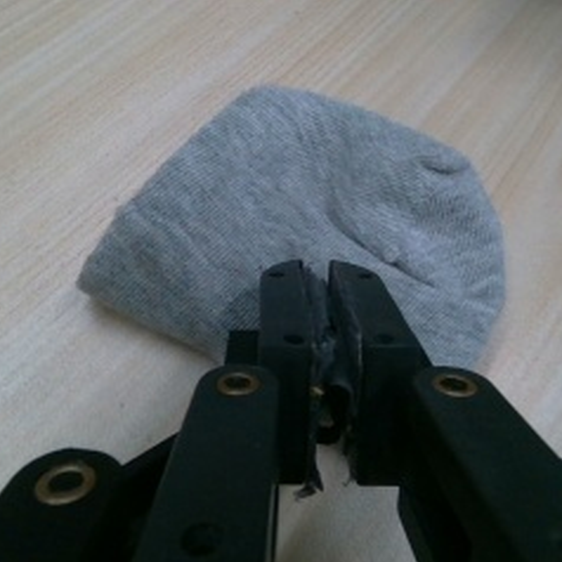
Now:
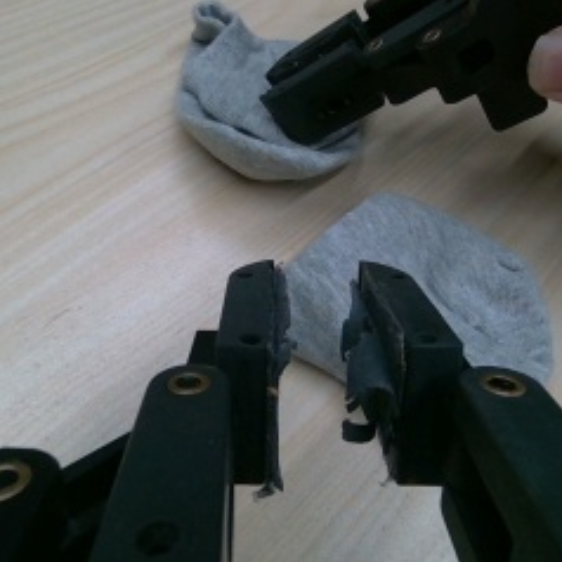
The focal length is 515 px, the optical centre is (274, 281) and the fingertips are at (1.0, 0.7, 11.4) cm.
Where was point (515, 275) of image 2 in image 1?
[449, 179]
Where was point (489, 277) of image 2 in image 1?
[411, 189]
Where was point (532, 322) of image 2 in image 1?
[477, 241]
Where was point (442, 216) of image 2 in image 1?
[344, 108]
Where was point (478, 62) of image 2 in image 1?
out of view
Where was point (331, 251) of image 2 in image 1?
[185, 184]
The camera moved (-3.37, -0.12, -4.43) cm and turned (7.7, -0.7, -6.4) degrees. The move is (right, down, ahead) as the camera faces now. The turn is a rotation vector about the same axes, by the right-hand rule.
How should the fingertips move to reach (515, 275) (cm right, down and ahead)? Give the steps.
In image 1: (449, 179)
Lens distortion: small
Without the rotation = (449, 179) rotated by (-7.7, 0.7, 6.4) degrees = (460, 269)
Disparity in x = 460 − 515 = -55 px
Pixels from centre = 460 − 274 = 186 px
Depth = (focal length × move right − pixels from centre × move ahead) ÷ disparity = (515 × (-3.37) − 186 × (-4.43)) ÷ (-55) = (-1735.55 − (-823.98)) ÷ (-55) = -911.57 ÷ (-55) = 16.6 cm
Right of the camera = (x − centre x) × depth ÷ focal length = (515 − 274) × 16.6 ÷ 515 = 7.8 cm
Down from the camera = (y − centre y) × depth ÷ focal length = (275 − 281) × 16.6 ÷ 515 = -0.2 cm
Offset = (right, down, depth) − fingertips = (7.8, -0.2, 16.6) − (1.0, 0.7, 11.4) = (6.8, -0.9, 5.2) cm
Is that point where the fingertips would close? no
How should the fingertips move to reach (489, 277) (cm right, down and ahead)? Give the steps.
In image 1: (411, 189)
Lens distortion: small
Without the rotation = (411, 189) rotated by (-7.7, 0.7, 6.4) degrees = (421, 275)
Disparity in x = 421 − 489 = -68 px
Pixels from centre = 421 − 274 = 147 px
Depth = (focal length × move right − pixels from centre × move ahead) ÷ disparity = (515 × (-3.37) − 147 × (-4.43)) ÷ (-68) = (-1735.55 − (-651.21)) ÷ (-68) = -1084.34 ÷ (-68) = 15.9 cm
Right of the camera = (x − centre x) × depth ÷ focal length = (489 − 274) × 15.9 ÷ 515 = 6.6 cm
Down from the camera = (y − centre y) × depth ÷ focal length = (277 − 281) × 15.9 ÷ 515 = -0.1 cm
Offset = (right, down, depth) − fingertips = (6.6, -0.1, 15.9) − (1.0, 0.7, 11.4) = (5.6, -0.8, 4.5) cm
Is that point where the fingertips would close? no
